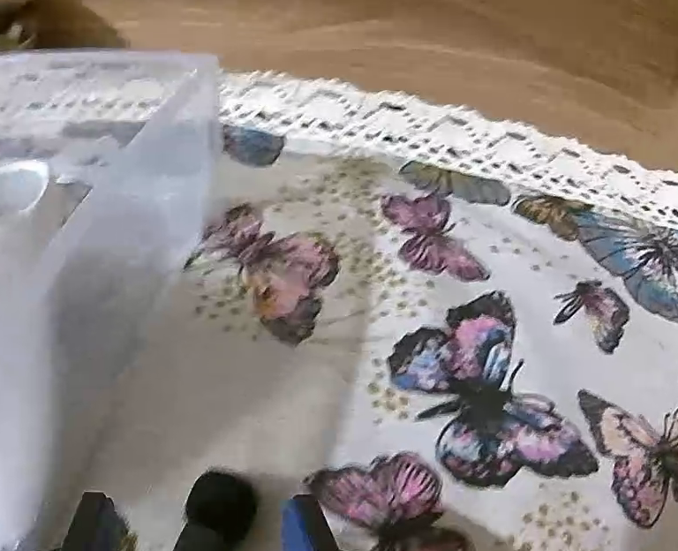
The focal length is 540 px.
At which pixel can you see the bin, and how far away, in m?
[49,289], 0.108 m

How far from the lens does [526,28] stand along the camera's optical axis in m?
0.299

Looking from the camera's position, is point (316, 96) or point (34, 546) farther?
point (316, 96)

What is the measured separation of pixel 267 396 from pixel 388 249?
0.083 meters

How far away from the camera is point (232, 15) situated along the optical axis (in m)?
0.319

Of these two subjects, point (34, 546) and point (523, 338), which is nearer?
point (34, 546)

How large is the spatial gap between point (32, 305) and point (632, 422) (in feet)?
0.666

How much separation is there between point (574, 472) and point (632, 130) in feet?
0.843

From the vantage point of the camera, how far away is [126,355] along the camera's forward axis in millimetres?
172

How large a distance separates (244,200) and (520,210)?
0.429ft

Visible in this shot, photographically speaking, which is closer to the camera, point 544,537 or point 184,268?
point 544,537

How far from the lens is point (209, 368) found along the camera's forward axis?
6.91 inches

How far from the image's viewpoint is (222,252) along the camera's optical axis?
0.213 metres

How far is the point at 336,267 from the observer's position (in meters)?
0.216

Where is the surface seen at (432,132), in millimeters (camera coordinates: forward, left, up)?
(270, -50, 73)

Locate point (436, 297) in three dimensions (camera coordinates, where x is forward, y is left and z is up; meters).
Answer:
(0.210, -0.038, -0.007)

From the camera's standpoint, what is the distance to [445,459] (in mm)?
164

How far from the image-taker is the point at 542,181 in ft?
0.869
